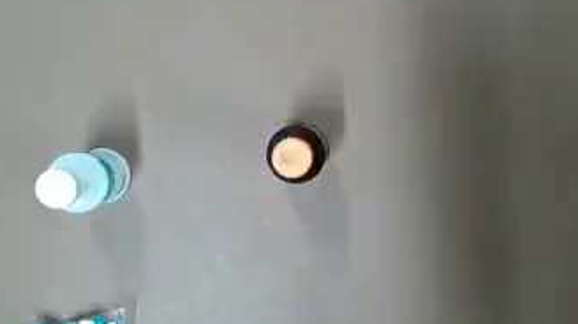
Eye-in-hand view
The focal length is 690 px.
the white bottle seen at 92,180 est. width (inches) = 1.7
